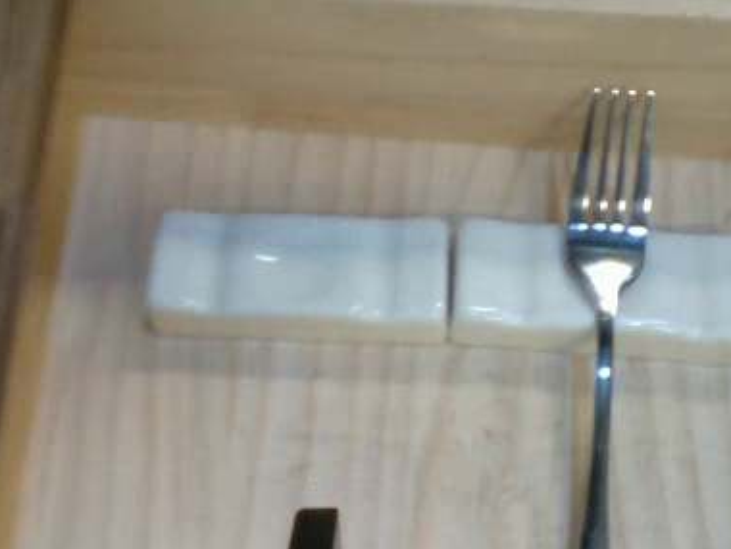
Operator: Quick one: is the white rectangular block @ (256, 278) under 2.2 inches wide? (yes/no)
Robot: yes
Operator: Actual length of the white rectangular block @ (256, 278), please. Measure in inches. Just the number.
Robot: 4.0
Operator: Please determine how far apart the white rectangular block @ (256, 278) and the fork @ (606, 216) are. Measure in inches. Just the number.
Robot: 4.8
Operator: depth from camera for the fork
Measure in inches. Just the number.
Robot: 15.5
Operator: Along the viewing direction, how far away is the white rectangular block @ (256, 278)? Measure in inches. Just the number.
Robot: 15.8
